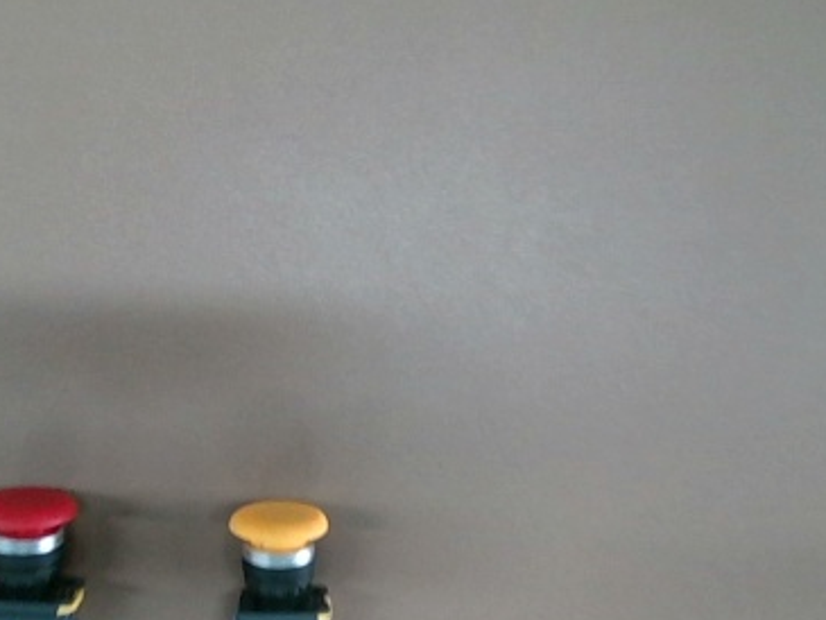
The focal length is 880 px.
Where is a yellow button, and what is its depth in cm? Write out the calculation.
Position in the image: (268, 526)
Edge pixels: (229, 526), (327, 526)
Size in the image = 327 - 229 = 98 px
True size ≈ 3.9 cm
Depth = focal length × true size / size in the image = 880 × 3.9 / 98 = 35.0 cm
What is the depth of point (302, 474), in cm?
37.0
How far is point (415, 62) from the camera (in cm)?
34.4
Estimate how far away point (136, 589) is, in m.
0.373
